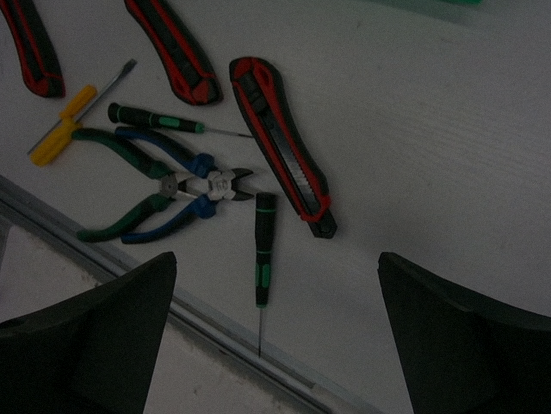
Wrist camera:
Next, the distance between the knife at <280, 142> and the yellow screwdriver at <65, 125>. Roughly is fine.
approximately 23 centimetres
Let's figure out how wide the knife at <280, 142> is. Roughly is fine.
approximately 3 centimetres
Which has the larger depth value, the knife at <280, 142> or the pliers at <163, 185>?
the pliers
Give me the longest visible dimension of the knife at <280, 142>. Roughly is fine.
approximately 15 centimetres
